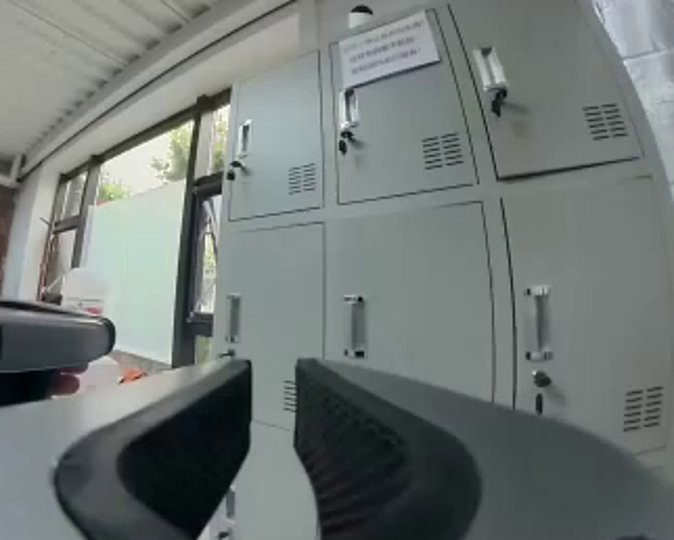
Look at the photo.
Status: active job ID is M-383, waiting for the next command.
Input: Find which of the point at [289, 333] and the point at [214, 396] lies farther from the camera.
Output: The point at [289, 333].
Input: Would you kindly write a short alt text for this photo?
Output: A wrist-camera view of a black-fingered gripper in front of grey metal lockers beside a window.
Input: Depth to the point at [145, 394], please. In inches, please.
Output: 2.7 in.
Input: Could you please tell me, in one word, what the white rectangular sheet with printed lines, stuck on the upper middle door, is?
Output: Notice
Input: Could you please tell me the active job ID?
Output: The active job ID is M-383.
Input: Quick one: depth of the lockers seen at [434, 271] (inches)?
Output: 21.2 in.
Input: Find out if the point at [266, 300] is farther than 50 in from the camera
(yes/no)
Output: No.
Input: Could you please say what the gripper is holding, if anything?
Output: Nothing, it's empty.
